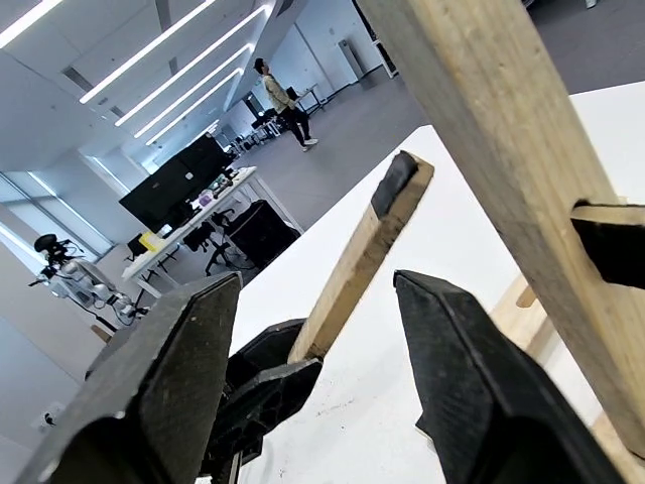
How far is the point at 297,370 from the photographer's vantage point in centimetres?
14.2

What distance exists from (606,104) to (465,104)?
0.447 meters

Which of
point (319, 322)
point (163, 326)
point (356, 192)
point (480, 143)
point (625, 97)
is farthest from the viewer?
point (356, 192)

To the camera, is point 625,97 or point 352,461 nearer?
point 352,461

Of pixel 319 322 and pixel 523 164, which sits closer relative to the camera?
pixel 523 164

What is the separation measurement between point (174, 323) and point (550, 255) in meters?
0.104

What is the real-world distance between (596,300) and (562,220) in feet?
0.094

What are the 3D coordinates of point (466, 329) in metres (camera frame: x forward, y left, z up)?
(0.063, -0.030, -0.014)

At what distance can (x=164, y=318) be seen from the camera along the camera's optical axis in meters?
0.068

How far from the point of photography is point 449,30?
7.6cm

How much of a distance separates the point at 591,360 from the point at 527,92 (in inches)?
3.81

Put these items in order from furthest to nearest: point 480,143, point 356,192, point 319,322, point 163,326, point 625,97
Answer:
point 356,192 > point 625,97 > point 319,322 > point 480,143 > point 163,326

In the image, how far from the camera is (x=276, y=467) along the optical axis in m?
0.292

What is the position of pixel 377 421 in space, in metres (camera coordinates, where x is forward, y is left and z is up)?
(0.260, -0.048, -0.137)

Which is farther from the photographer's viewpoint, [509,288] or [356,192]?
[356,192]

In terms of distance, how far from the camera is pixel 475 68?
0.079 m

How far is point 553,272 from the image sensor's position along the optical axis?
95mm

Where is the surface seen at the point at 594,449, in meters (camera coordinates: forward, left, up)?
(0.045, -0.041, -0.028)

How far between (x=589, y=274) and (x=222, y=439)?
162 mm

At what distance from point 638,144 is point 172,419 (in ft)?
1.438

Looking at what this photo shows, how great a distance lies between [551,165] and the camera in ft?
0.279

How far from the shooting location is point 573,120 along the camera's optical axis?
8.4 centimetres

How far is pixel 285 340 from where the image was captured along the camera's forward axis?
192 millimetres
